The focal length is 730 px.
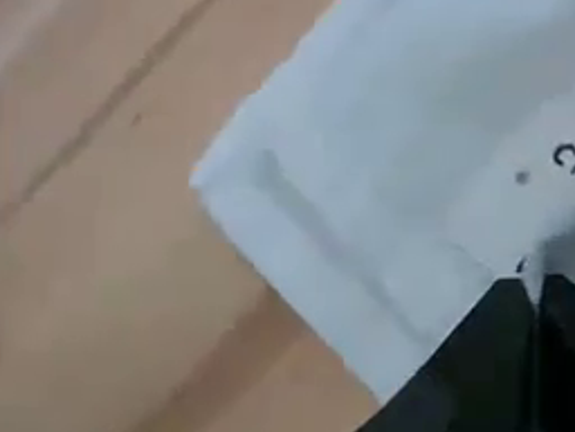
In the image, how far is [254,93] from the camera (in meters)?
0.194

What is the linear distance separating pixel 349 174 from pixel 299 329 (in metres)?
0.037

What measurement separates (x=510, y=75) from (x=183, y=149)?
0.094 meters

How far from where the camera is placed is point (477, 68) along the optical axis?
0.150 meters

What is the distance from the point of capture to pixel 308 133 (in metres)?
0.175

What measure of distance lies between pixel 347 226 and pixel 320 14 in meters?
0.058

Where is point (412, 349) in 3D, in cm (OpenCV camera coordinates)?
(2.6, 2.8, 15.3)

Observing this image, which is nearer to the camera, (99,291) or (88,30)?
(99,291)

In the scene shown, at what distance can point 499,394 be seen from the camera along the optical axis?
0.213ft

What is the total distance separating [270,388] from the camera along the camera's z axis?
0.174 metres

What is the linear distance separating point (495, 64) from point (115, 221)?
11.4 centimetres

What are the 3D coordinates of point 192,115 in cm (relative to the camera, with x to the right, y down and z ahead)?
(-2.4, -2.7, 20.5)

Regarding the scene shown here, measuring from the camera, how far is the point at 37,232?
0.230 metres

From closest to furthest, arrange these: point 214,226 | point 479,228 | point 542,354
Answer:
1. point 542,354
2. point 479,228
3. point 214,226

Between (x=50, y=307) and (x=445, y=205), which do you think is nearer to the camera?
(x=445, y=205)

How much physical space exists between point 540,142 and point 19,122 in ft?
0.551

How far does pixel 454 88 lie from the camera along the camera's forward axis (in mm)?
153

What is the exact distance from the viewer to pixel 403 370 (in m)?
0.154

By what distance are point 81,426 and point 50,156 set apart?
0.257 ft

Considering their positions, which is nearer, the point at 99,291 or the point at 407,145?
the point at 407,145

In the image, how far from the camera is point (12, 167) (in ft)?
0.796

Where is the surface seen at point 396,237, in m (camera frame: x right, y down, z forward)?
(0.024, 0.005, 0.158)

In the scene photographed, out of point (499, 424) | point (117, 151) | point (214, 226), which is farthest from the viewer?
point (117, 151)
